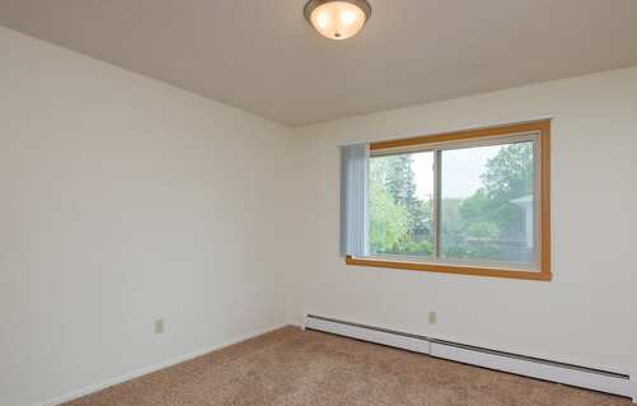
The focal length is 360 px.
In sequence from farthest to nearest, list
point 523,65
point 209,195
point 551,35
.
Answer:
1. point 209,195
2. point 523,65
3. point 551,35

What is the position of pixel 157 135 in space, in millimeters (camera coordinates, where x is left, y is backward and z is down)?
(1315, -3011, -542)

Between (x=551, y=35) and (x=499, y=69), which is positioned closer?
(x=551, y=35)

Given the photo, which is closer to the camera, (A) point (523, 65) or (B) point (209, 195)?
(A) point (523, 65)

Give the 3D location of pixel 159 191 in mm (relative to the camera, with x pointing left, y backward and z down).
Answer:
(1305, -3009, -86)

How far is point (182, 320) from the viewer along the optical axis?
10.2ft

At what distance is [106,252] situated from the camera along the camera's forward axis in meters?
2.66

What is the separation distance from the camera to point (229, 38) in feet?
7.66

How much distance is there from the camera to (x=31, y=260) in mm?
2309

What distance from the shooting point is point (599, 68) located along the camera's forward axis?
2538 millimetres

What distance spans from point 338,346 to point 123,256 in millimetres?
2058

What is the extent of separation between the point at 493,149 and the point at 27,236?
3565mm

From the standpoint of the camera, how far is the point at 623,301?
2.42 m

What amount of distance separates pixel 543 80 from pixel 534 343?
208cm

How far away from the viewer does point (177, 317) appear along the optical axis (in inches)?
121

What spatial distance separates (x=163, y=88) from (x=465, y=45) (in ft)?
7.73

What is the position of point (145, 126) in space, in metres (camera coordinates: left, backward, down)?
(1.37, -2.94, -0.60)

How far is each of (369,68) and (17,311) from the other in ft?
9.22

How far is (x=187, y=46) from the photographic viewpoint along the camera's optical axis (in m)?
2.45

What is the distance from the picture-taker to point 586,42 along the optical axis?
2216 mm

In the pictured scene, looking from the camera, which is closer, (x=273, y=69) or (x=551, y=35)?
(x=551, y=35)

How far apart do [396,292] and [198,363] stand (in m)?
1.91

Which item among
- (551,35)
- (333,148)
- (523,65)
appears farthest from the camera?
(333,148)
